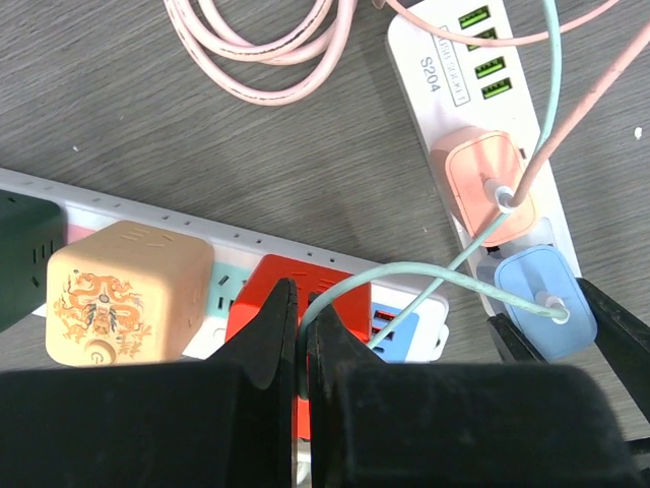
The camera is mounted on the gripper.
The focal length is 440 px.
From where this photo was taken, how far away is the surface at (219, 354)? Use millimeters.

88 millimeters

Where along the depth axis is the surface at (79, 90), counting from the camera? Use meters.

0.244 meters

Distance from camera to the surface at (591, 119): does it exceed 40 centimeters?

Nope

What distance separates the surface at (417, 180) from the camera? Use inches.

9.5 inches

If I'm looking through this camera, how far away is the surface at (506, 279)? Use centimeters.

16.9 centimeters

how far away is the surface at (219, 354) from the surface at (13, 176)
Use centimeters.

23.7 centimeters

